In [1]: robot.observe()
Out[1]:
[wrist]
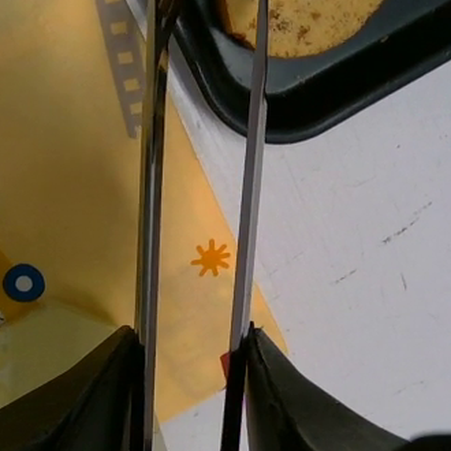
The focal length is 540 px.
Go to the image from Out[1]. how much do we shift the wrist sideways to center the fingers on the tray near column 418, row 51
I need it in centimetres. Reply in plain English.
It comes to 9.2 centimetres to the right.
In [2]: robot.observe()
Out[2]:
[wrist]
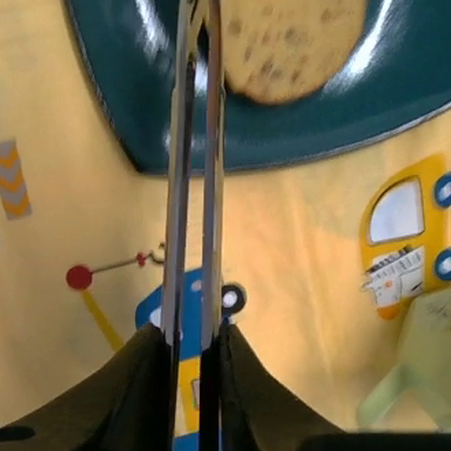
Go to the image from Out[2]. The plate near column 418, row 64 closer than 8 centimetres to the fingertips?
nope
